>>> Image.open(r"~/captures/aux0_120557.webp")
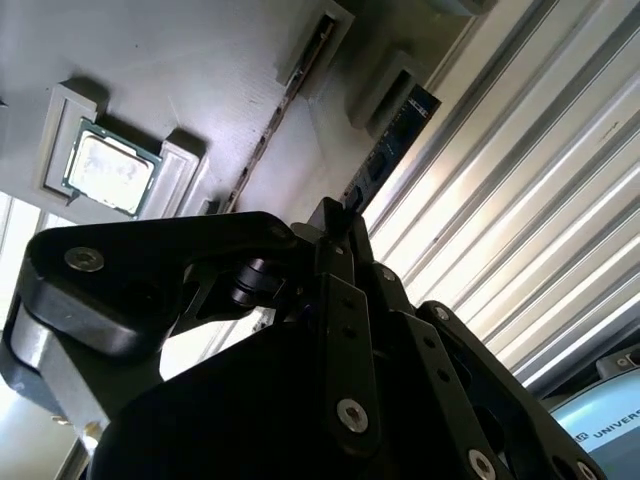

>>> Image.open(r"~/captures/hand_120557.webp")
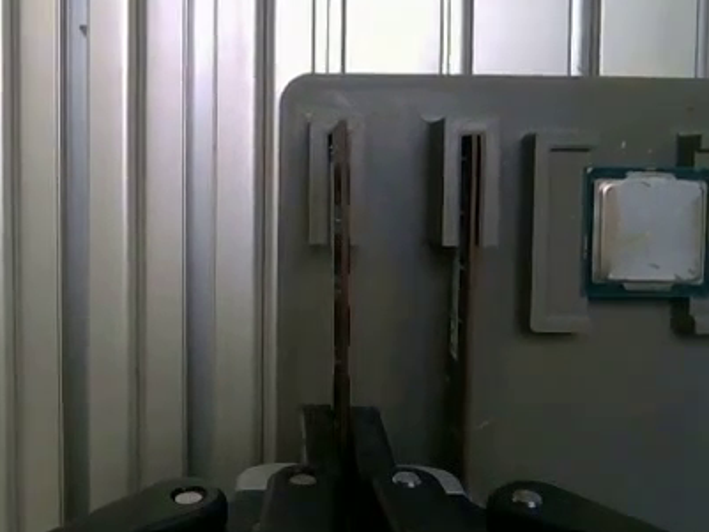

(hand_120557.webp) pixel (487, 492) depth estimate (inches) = 9
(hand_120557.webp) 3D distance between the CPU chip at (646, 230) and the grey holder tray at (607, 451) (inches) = 3
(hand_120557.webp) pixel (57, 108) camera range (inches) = 8
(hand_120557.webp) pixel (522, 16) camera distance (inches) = 8
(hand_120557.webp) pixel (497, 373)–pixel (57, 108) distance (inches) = 6
